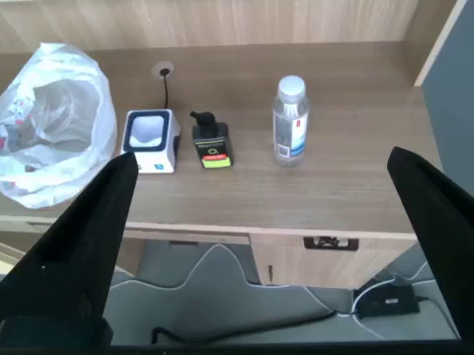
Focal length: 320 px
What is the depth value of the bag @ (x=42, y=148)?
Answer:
0.632 metres
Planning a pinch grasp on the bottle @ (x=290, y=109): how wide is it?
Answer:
0.051 metres
